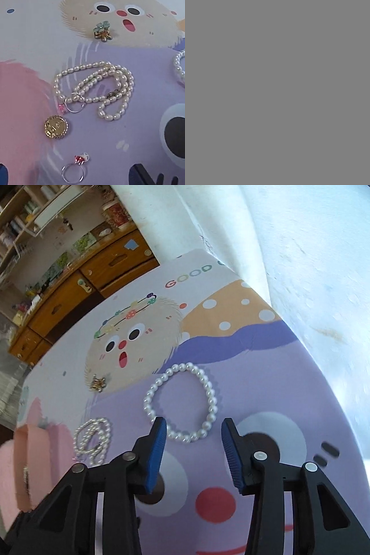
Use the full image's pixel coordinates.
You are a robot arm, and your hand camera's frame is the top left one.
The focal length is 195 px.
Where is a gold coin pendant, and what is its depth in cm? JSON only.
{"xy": [56, 127], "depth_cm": 15.7}
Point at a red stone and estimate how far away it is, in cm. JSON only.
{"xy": [74, 172], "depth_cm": 14.4}
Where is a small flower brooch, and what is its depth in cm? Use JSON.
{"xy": [103, 31], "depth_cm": 20.6}
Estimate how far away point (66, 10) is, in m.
0.239
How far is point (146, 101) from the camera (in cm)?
17.5
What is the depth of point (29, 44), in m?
0.207
